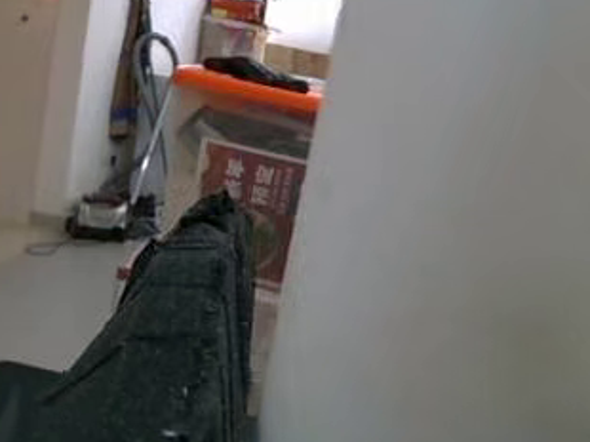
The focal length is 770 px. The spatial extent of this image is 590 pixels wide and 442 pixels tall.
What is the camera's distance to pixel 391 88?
0.199 feet

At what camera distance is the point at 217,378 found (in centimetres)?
6.3

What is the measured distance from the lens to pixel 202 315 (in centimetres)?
6.9

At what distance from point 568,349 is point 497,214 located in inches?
0.47

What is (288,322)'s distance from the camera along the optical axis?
6.8 centimetres

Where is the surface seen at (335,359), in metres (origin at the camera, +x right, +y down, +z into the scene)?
(0.003, 0.011, 0.064)

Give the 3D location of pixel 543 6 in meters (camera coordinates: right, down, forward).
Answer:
(0.019, -0.016, 0.056)

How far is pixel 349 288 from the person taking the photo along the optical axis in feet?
0.207

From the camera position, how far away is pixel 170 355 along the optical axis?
6.4 cm

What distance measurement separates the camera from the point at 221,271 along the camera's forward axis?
76 millimetres

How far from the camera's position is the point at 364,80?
0.062 metres

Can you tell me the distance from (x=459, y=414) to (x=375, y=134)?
0.074 feet

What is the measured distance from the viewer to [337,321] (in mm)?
64

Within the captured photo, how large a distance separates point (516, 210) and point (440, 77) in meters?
0.012

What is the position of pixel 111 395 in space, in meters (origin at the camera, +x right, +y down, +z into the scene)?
(-0.014, 0.013, 0.061)

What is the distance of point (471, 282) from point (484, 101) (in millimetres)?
14
